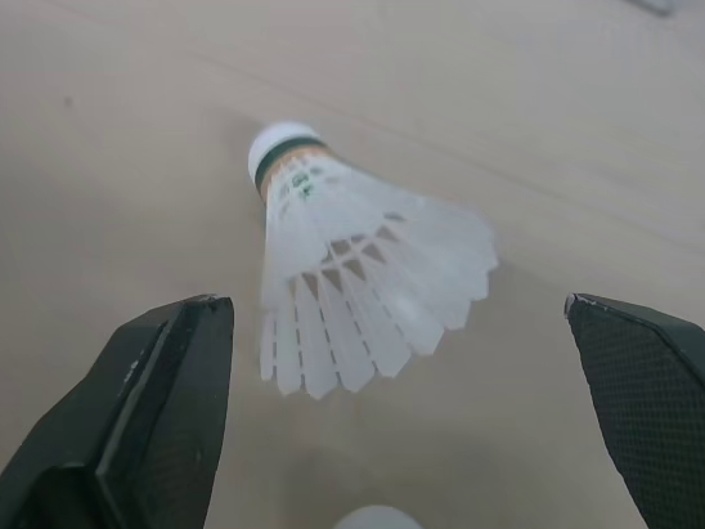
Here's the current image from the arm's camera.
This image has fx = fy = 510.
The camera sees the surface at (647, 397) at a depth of 7.5 cm.
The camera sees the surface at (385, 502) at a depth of 11.5 cm.
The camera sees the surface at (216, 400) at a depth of 8.6 cm.
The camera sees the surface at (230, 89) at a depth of 18.8 cm.
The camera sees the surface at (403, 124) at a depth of 20.8 cm.
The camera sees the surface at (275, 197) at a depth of 14.4 cm.
